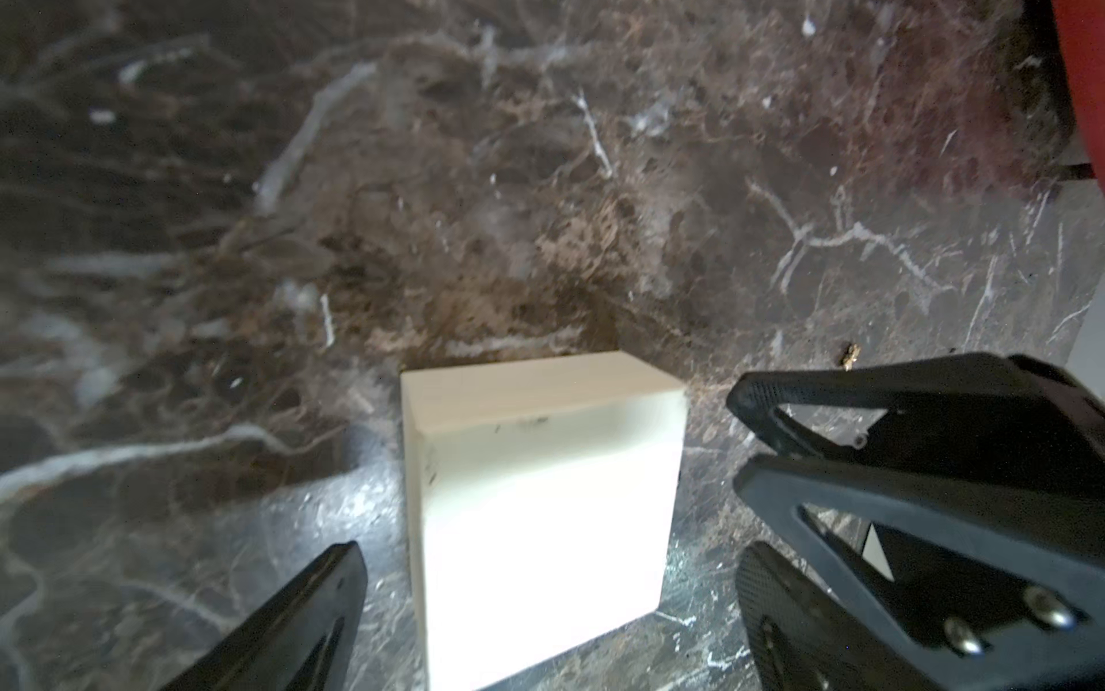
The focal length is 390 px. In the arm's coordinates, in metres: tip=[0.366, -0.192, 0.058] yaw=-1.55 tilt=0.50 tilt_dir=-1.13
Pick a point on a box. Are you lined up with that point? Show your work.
Box: pixel (538, 508)
Where the gripper would land: (532, 539)
Error right in the picture ≈ 0.002 m
Error up in the picture ≈ 0.009 m
Picture right, in the arm's axes = (cos(yaw), sin(yaw)) = (cos(-1.55), sin(-1.55)) = (0.021, -1.000)
Picture up, in the arm's axes = (-sin(yaw), cos(yaw)) = (1.000, 0.021)
Move = error right × picture right + error up × picture up = 0.002 × (0.021, -1.000) + 0.009 × (1.000, 0.021) = (0.009, -0.002) m
Target = tip + move = (0.366, -0.192) + (0.009, -0.002) = (0.375, -0.194) m
Length of the move = √(0.009² + (-0.002)²) = 0.009 m
Lined up (within 0.02 m)? 0.009 < 0.02, so yes
